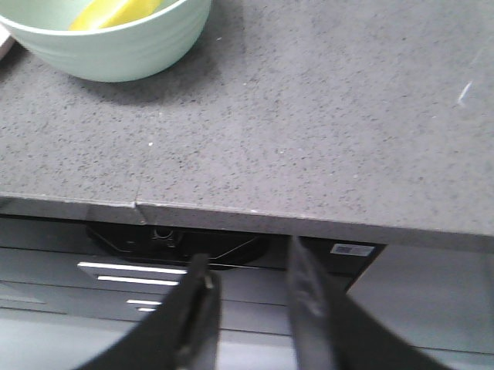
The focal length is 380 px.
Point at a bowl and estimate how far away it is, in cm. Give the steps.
Pixel: (133, 50)
Edges: (17, 40), (195, 40)
Span in the image = 195 - 17 = 178 px
True span ≈ 13.6 cm
Distance = focal length × true span / span in the image = 380 × 13.6 / 178 = 29.0 cm
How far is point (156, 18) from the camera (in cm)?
26.6
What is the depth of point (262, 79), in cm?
36.6
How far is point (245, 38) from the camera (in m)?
0.394
